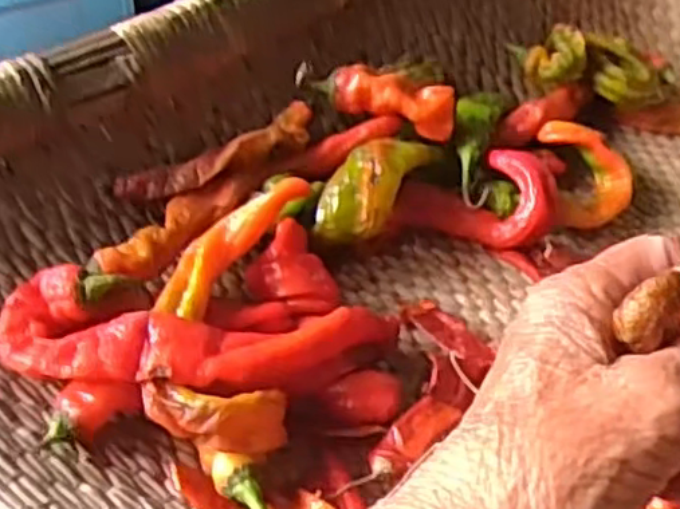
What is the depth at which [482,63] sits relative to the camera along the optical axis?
0.61m

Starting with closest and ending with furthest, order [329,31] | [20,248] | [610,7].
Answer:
1. [20,248]
2. [329,31]
3. [610,7]

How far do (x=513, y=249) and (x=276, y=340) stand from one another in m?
0.17

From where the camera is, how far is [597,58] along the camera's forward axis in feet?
1.96

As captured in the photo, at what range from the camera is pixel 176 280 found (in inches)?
16.21

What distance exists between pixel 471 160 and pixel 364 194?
8.4 cm

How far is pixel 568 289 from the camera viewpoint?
0.813 ft

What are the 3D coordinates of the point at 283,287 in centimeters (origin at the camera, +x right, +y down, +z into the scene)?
(-2.7, 1.6, 43.7)

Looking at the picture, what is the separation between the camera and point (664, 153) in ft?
1.98

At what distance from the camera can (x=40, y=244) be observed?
1.412 feet

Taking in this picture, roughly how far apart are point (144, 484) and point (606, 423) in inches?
8.94

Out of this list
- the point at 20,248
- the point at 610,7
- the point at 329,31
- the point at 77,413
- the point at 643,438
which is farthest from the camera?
the point at 610,7

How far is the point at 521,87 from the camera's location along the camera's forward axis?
618 mm

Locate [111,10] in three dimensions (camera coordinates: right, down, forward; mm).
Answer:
(-295, -318, 1174)

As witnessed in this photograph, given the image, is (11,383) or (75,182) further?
(75,182)

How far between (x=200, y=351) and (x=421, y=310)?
13.1cm

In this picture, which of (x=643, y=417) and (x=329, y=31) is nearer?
(x=643, y=417)

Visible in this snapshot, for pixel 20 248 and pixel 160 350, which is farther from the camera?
pixel 20 248

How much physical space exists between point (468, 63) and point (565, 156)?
9.8 centimetres

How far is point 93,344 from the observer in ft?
1.24

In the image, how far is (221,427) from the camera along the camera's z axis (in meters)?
0.36

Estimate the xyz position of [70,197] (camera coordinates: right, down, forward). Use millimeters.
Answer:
(-131, -28, 440)

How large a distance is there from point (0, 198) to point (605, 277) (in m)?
0.29
